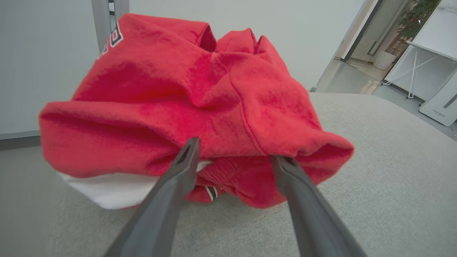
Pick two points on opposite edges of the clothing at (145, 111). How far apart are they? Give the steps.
Physical span ≈ 17.3 cm
Edge pixels: (40, 112), (314, 110)
Span in the image = √((314 - 40)² + (112 - 110)²) = 274 px
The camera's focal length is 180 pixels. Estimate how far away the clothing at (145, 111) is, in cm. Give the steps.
Depth = focal length · physical span / span in the image = 180 · 17.3 / 274 = 11.4 cm
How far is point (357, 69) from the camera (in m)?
3.344
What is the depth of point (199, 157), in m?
0.111
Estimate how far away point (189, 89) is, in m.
0.115
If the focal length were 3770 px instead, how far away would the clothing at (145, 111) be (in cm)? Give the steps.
Depth = focal length · physical span / span in the image = 3770 · 17.3 / 274 = 238.0 cm
